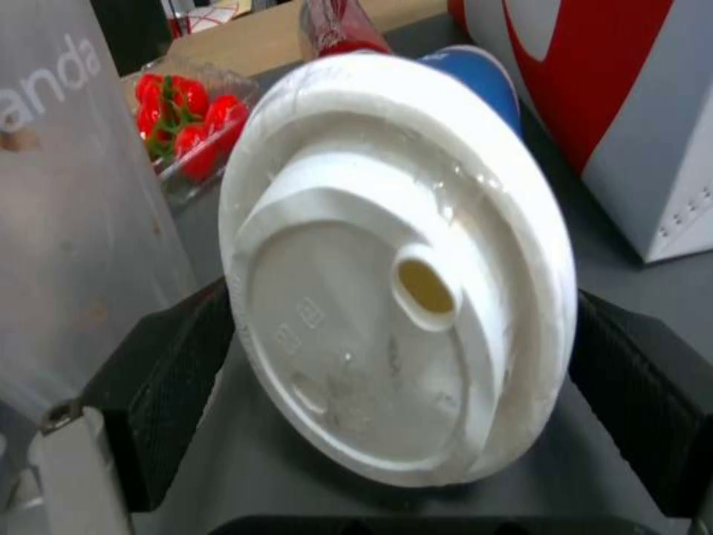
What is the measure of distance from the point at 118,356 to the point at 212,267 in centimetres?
12.2

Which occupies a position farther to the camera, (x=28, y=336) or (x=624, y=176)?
(x=624, y=176)

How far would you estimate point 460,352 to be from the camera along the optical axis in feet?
0.225

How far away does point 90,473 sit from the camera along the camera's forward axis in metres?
0.061

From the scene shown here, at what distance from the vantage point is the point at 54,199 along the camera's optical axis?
0.084 m

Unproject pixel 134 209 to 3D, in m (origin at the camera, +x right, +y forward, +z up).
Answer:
(-0.064, 0.103, 0.013)

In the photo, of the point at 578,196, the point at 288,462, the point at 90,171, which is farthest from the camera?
the point at 578,196

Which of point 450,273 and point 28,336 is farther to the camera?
point 28,336

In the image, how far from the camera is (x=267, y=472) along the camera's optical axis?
0.124 metres

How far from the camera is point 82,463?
6.2 centimetres

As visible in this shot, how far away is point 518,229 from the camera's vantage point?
63 mm

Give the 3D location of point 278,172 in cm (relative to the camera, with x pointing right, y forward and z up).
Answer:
(-1.8, 8.1, 1.6)

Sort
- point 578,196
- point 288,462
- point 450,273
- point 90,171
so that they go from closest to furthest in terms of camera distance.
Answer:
1. point 450,273
2. point 90,171
3. point 288,462
4. point 578,196

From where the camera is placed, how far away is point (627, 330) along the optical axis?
8.5 centimetres

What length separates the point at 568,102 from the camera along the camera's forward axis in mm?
163

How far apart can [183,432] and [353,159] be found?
0.207 ft

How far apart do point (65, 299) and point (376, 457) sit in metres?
0.086

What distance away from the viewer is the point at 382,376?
0.080 metres

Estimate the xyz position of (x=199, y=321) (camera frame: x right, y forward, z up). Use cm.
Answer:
(-4.1, 9.3, -1.0)

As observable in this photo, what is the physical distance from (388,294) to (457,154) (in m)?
0.023

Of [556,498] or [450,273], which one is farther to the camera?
[556,498]

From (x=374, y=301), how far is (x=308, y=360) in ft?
0.085
